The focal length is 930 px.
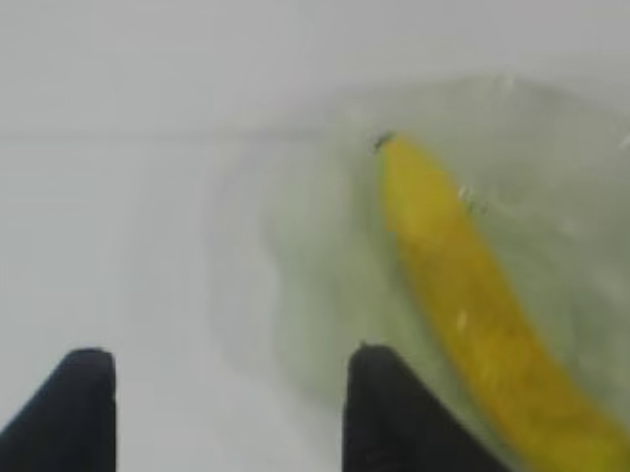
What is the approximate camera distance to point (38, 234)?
0.459 m

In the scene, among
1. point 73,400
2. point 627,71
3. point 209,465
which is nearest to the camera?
point 73,400

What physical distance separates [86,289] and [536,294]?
214mm

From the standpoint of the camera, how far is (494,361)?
0.416m

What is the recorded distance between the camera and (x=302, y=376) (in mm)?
439

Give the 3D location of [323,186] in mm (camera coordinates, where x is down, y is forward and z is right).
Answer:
(-25, 478, 4)

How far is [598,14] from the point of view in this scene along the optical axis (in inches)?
21.50

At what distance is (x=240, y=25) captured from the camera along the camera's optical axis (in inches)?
20.66

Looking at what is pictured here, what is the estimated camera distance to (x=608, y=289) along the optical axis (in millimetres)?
463

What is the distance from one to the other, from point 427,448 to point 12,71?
0.457 m

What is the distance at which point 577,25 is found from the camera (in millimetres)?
541

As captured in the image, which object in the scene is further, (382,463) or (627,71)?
(627,71)

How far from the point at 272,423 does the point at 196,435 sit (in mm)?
35

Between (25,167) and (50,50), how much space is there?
0.077 m

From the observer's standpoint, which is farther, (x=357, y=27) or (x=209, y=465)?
(x=357, y=27)

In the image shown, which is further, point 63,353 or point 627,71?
point 627,71

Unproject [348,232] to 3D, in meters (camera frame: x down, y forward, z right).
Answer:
(-0.002, 0.465, 0.016)

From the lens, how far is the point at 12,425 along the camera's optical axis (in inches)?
3.79

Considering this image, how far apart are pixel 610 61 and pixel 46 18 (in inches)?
12.45

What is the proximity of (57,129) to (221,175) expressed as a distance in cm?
9.2

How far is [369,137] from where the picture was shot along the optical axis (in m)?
0.482

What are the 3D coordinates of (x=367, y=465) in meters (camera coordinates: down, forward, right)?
(0.026, 0.109, 0.006)

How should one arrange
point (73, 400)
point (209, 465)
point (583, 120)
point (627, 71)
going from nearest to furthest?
point (73, 400) → point (209, 465) → point (583, 120) → point (627, 71)
